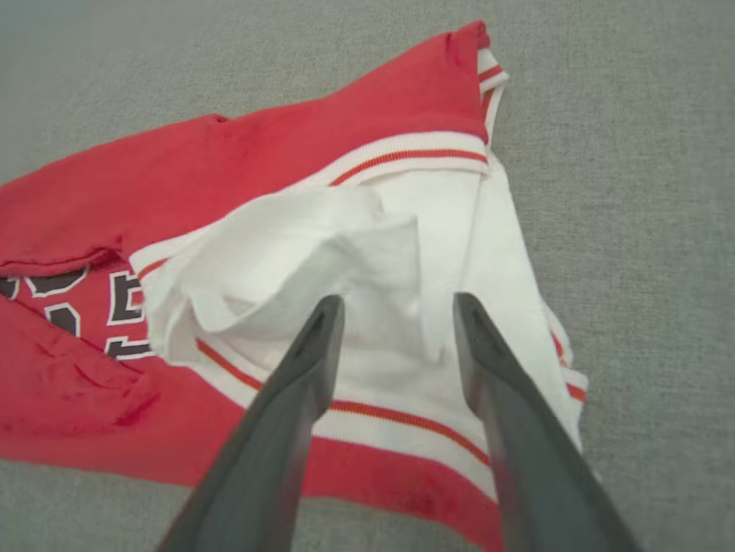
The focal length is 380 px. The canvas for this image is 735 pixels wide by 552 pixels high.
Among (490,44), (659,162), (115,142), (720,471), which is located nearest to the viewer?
(720,471)

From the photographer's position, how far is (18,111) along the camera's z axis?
297 mm

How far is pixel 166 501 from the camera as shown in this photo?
5.95 inches

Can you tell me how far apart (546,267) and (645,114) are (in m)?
0.080

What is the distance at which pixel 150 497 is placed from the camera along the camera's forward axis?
0.153 m

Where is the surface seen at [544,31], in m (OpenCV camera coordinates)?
(0.086, -0.118, 0.175)

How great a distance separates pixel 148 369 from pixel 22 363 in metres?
0.086

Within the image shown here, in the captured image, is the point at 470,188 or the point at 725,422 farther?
the point at 470,188

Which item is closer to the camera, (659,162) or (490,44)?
(659,162)

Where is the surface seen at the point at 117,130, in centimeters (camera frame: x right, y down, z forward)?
(-15.8, -9.2, 23.9)

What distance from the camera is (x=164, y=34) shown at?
276mm

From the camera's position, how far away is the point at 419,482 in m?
0.125

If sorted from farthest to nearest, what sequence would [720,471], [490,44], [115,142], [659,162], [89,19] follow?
[89,19] > [115,142] > [490,44] > [659,162] > [720,471]

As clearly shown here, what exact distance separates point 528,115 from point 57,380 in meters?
0.253

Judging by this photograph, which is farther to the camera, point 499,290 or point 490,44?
point 490,44

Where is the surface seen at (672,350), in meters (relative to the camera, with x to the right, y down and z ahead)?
(0.096, 0.024, 0.113)

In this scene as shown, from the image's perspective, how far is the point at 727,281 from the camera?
115 mm

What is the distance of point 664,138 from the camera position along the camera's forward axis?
0.139 meters

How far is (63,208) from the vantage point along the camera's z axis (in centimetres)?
22.2

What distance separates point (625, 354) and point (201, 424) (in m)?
0.159

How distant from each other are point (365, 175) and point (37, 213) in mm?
212

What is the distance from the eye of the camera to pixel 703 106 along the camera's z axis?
140 mm

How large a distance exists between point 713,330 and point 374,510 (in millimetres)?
124
